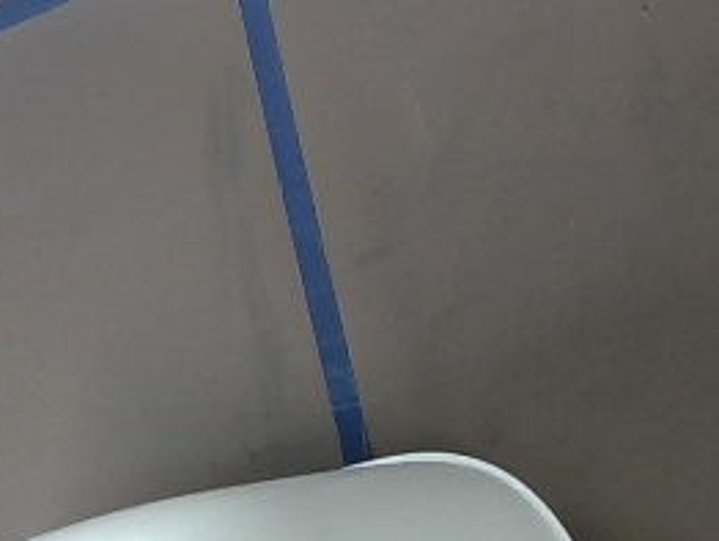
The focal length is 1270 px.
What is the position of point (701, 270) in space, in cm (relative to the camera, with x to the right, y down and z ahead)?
(9.8, 0.0, 37.2)

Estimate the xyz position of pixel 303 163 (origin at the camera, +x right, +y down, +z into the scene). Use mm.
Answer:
(-18, -35, 415)

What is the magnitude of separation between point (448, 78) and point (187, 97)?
9.1 centimetres

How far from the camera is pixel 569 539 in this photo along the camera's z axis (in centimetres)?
36.1

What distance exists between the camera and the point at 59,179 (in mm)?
447

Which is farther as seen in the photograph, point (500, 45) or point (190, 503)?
point (500, 45)

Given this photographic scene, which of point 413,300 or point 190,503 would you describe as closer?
point 190,503

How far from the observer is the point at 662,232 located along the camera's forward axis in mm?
375

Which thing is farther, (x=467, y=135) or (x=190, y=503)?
(x=467, y=135)

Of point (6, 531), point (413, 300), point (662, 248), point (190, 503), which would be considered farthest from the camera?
point (6, 531)

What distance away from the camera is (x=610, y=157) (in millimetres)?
380

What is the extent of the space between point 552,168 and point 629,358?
6.1 cm

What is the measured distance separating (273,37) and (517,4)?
0.265 feet

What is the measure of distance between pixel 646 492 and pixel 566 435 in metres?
0.03

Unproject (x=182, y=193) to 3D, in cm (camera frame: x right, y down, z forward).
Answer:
(-6.0, -2.6, 43.0)

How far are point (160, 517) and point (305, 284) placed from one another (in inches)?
6.57

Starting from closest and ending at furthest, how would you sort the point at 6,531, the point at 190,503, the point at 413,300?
the point at 190,503, the point at 413,300, the point at 6,531

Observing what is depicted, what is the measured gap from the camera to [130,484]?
438 mm

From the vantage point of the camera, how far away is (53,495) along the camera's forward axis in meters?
0.45

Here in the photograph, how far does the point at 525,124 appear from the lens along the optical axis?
39.0 cm

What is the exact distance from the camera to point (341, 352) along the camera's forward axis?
0.41 m

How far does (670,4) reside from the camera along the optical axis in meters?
0.37

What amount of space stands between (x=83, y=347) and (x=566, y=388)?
170mm
